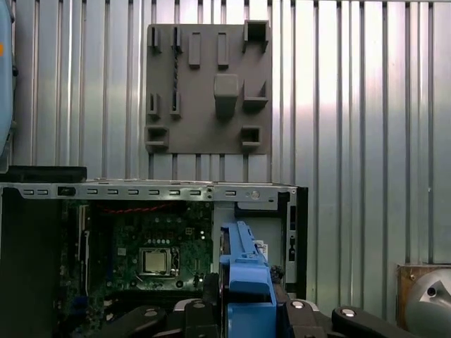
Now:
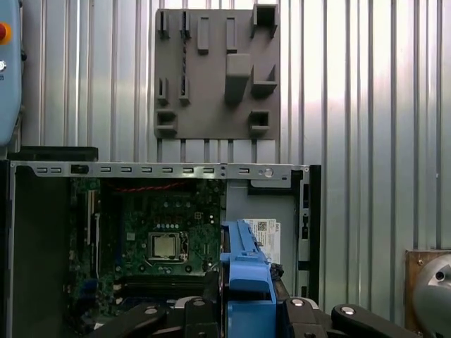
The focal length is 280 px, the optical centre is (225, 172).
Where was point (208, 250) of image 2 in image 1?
[200, 265]
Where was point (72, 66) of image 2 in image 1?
[64, 81]
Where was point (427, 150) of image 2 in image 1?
[419, 164]
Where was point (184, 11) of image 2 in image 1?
[175, 27]
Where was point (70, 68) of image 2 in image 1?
[62, 83]
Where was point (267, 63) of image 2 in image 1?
[258, 78]
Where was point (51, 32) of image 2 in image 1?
[43, 47]
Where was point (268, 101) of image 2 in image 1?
[259, 116]
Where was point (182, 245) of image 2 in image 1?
[173, 260]
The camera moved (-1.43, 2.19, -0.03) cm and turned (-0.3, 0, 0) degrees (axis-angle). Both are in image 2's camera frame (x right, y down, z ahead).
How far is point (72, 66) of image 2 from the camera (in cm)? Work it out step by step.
Same point in image 1: (64, 81)
Lens distortion: small
With the camera's turn undone = (64, 81) rotated by (0.3, 0, 0) degrees = (64, 79)
Shift in y = 79 - 66 = 13 px
Pixels from centre = 79 - 172 = -93 px
Depth = (focal length * move down - pixels from centre * move ahead) / shift = (280 * 2.19 - (-93) * (-0.03)) / 13 = (613.2 - 2.79) / 13 = 610.41 / 13 = 47.0 cm
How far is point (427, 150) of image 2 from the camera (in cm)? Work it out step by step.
Same point in image 1: (419, 164)
Lens distortion: small
With the camera's turn undone = (419, 164) rotated by (0.3, 0, 0) degrees = (419, 163)
Shift in y = 163 - 150 = 13 px
Pixels from centre = 163 - 172 = -9 px
Depth = (focal length * move down - pixels from centre * move ahead) / shift = (280 * 2.19 - (-9) * (-0.03)) / 13 = (613.2 - 0.27) / 13 = 612.93 / 13 = 47.1 cm
